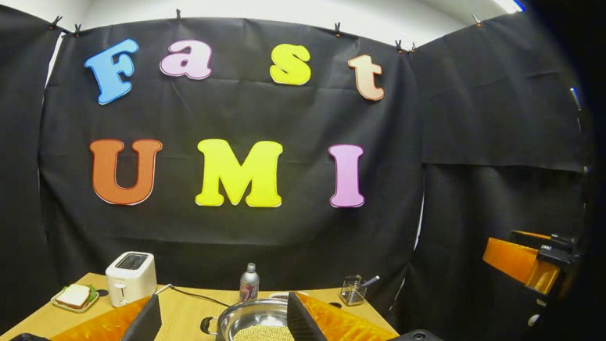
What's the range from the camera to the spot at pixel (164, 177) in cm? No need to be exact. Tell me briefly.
82 cm, roughly.
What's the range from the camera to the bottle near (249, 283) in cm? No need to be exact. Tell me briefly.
67 cm, roughly.
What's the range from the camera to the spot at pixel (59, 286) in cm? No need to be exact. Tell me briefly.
59 cm, roughly.
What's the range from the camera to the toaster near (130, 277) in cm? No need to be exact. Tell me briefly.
51 cm, roughly.
